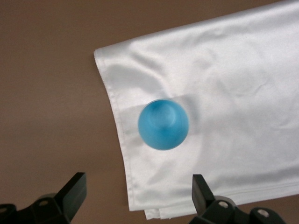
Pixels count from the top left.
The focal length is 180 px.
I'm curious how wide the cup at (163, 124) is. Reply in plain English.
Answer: Looks like 7.5 cm.
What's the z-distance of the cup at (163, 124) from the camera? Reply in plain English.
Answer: Somewhere near 25.8 cm.
